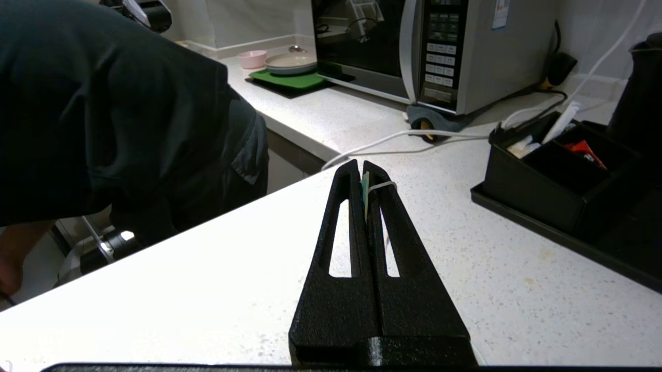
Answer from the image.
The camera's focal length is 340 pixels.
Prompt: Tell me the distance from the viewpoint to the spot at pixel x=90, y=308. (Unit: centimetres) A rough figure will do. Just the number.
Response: 36

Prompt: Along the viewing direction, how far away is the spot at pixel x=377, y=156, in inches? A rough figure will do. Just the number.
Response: 24

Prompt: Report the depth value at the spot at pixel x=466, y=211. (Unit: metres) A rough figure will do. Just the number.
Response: 0.45

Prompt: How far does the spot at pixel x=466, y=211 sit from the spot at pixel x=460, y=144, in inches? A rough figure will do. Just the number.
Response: 8

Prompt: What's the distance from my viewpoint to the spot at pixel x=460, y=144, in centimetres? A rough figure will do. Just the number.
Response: 61

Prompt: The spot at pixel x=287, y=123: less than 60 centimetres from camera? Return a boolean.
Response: False

